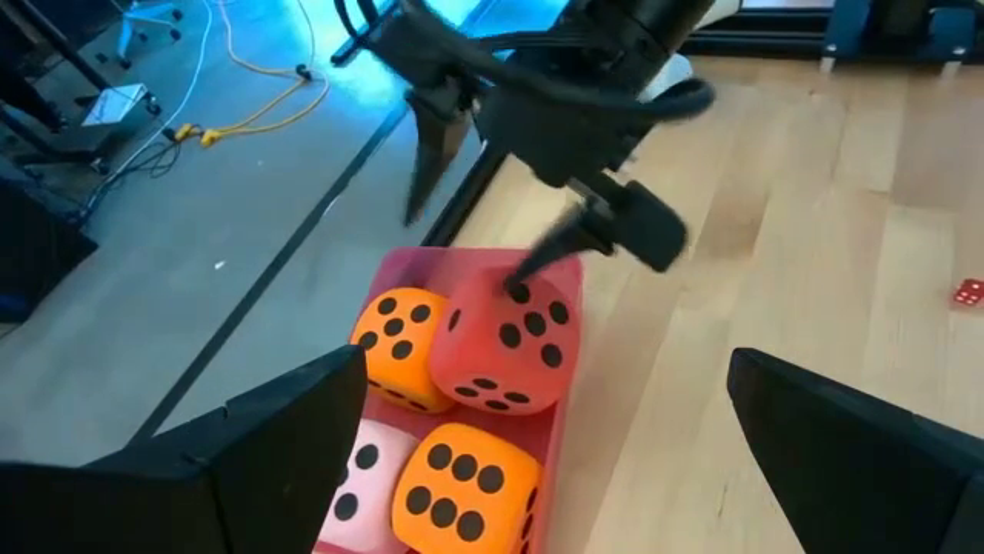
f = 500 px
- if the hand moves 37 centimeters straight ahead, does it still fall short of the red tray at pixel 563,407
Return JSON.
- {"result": false}
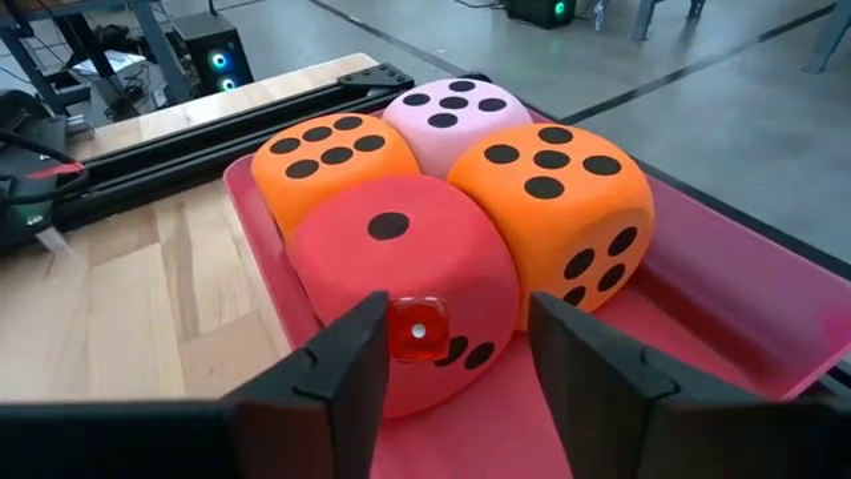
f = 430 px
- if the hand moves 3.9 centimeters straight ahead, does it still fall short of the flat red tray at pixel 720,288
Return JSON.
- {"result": true}
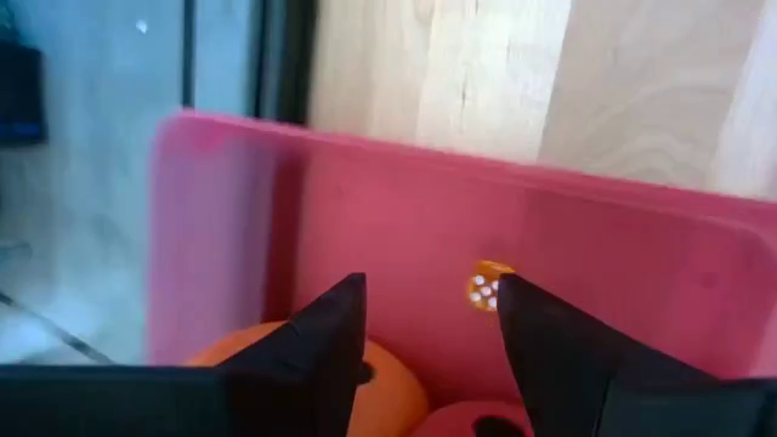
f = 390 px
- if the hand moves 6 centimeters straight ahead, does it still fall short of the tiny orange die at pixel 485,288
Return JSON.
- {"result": false}
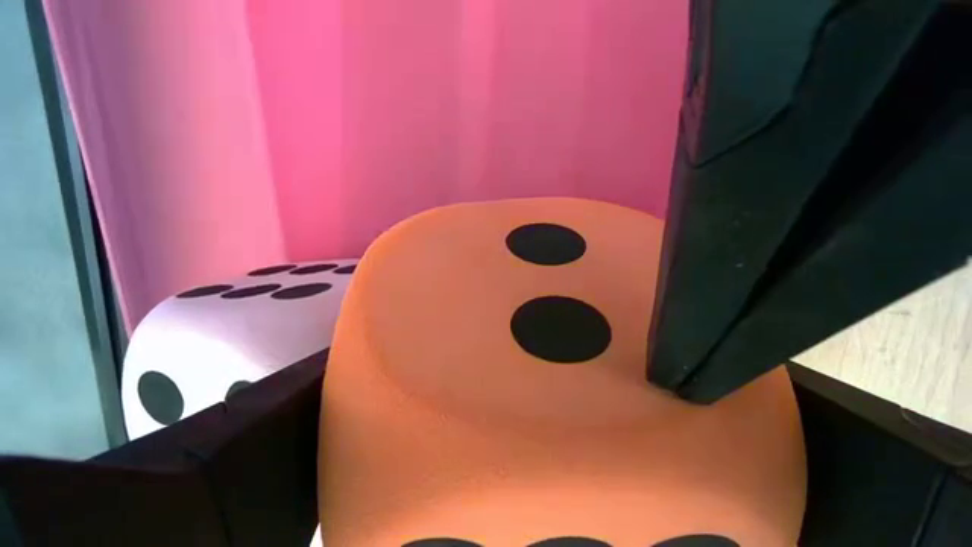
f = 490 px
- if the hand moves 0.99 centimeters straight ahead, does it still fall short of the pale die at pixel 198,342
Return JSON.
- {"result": true}
